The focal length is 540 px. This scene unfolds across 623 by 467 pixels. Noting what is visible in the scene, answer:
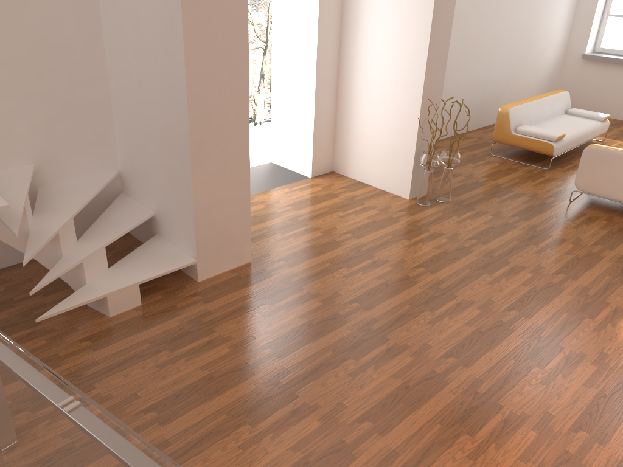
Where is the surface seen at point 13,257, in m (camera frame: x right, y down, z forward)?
(-2.29, 0.18, 4.14)

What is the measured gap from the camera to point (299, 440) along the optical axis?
2716mm

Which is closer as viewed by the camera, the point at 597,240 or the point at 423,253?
the point at 423,253

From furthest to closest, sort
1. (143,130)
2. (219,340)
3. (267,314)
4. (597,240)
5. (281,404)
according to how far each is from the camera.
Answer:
(597,240) → (143,130) → (267,314) → (219,340) → (281,404)

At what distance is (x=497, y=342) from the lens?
3514 millimetres

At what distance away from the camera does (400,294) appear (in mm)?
3999

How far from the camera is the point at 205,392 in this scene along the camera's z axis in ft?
9.83

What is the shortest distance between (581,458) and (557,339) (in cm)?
101

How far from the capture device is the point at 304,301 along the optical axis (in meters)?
3.86

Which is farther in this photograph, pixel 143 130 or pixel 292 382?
pixel 143 130

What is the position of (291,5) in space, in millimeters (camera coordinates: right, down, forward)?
(-207, -2392, 5648)

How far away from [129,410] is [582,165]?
16.1 ft

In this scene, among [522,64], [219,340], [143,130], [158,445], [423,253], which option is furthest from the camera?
[522,64]

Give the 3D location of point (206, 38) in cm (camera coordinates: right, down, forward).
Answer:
(-66, -123, 339)

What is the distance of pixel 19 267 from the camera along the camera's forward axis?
13.5ft

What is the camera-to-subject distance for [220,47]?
11.4ft

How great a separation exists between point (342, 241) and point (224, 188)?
4.25ft

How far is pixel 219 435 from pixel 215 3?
2.53m

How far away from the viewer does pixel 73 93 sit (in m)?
4.03

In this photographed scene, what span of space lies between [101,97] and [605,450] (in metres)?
4.06

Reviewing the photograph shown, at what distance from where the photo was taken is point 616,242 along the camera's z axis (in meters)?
4.94

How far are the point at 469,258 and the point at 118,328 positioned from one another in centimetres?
282
